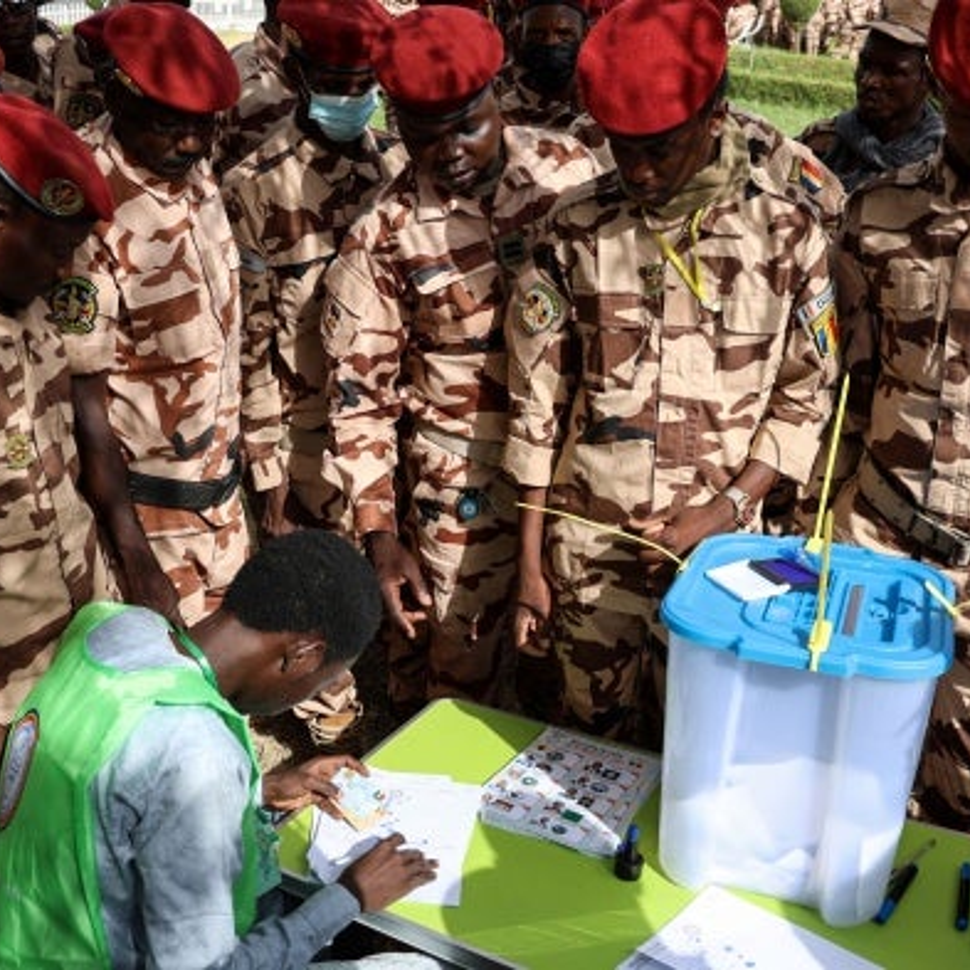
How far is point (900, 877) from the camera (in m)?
1.810
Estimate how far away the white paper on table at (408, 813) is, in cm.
200.0
